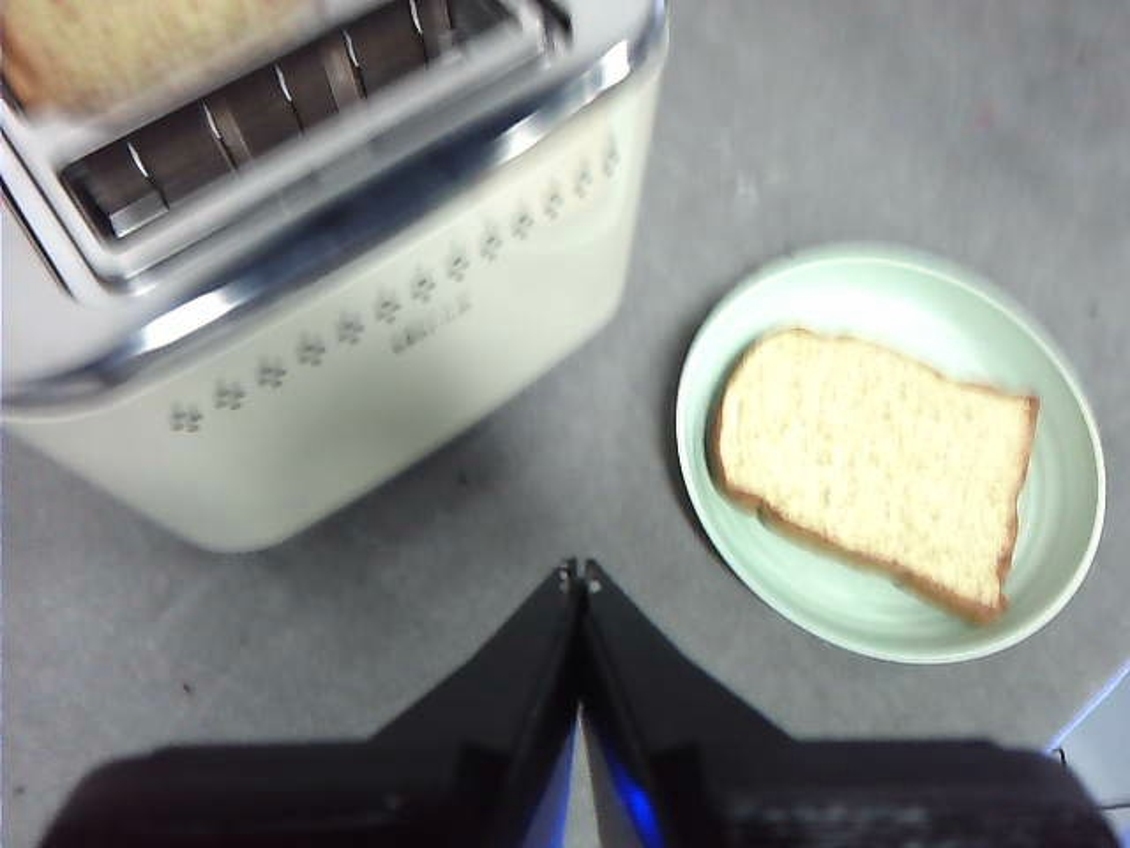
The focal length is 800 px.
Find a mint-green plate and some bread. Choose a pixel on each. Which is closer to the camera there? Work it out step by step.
Mint-green plate: pixel (931, 310), depth ≈ 42.2 cm
Bread: pixel (888, 460), depth ≈ 37.3 cm
Depths: 37.3 < 42.2
Answer: bread
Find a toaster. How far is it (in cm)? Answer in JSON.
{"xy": [285, 269], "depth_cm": 21.6}
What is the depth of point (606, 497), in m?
0.385
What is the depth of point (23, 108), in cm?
23.4
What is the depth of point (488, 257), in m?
0.267
